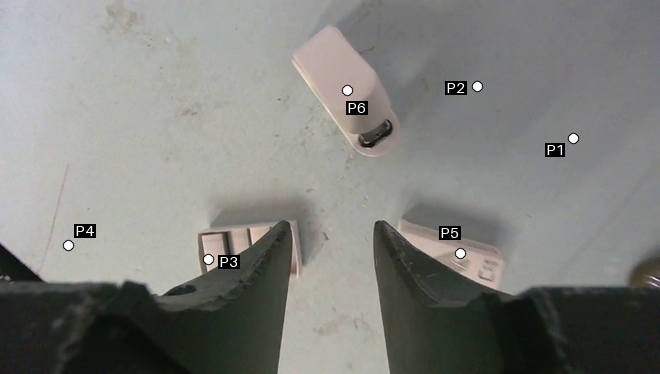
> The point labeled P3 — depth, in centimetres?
18.6 cm
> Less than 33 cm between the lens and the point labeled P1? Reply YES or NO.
YES
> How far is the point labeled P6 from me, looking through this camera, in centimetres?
12.3 cm
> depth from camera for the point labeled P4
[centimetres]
21.0 cm
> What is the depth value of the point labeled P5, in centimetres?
16.7 cm
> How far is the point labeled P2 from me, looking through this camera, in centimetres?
17.3 cm
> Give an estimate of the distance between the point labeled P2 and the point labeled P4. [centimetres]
26.1 cm
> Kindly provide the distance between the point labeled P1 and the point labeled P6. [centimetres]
12.8 cm
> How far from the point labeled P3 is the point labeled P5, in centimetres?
13.4 cm
